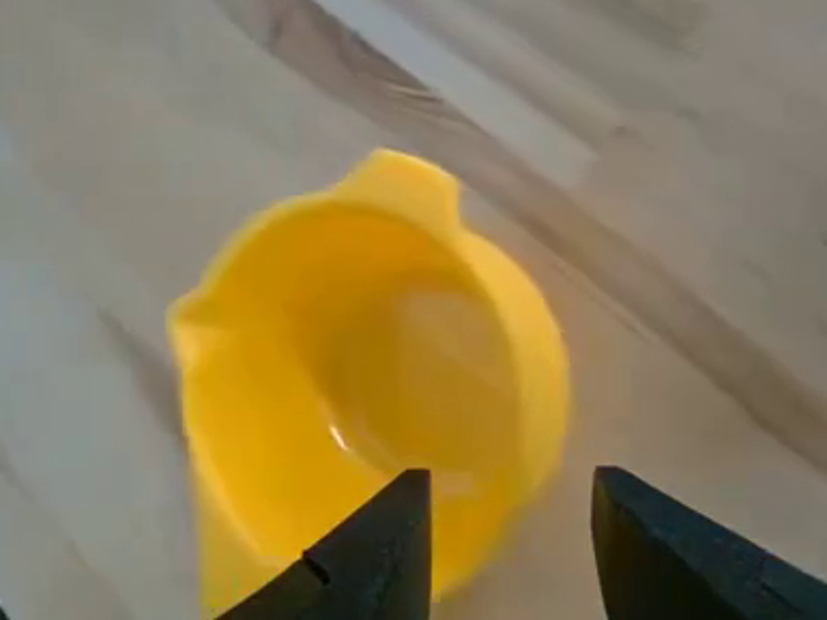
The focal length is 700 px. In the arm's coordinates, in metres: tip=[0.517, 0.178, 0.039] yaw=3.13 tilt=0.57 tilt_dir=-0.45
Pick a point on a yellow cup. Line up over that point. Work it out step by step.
Yellow cup: at (370, 350)
Where the gripper would land: (598, 448)
Offset right in the picture: about -0.050 m
Offset up in the picture: about 0.018 m
Picture right, in the arm's axes = (cos(yaw), sin(yaw)) = (cos(3.13), sin(3.13)) = (-1.000, 0.012)
Picture up, in the arm's axes = (-sin(yaw), cos(yaw)) = (-0.012, -1.000)
Move = offset right * picture right + offset up * picture up = -0.050 * (-1.000, 0.012) + 0.018 * (-0.012, -1.000) = (0.050, -0.019) m
Target = tip + move = (0.517, 0.178) + (0.050, -0.019) = (0.567, 0.159) m
Distance to move = sqrt(0.050^2 + (-0.019)^2) = 0.053 m
Lined up before the move (within 0.02 m)? 0.053 >= 0.02, so no
